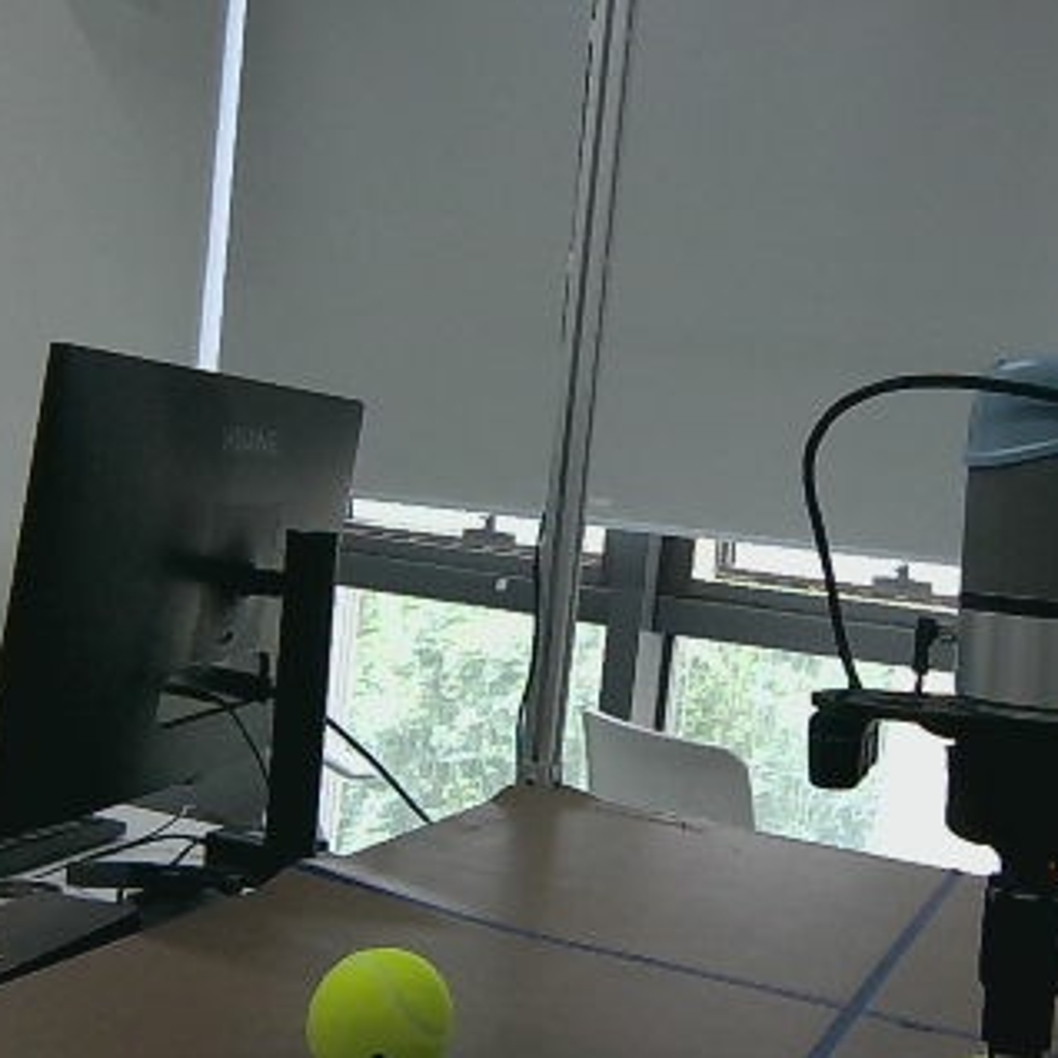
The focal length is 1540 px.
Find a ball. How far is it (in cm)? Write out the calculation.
Pixel: (380, 1003)
Endpoints: (307, 1023), (450, 1023)
Size in pixels = 450 - 307 = 143 px
Real size: about 6.7 cm
Depth = focal length * real size / size in pixels = 1540 * 6.7 / 143 = 72.2 cm
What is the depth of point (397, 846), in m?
1.175
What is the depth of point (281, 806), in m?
1.216
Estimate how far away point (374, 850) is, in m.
1.160
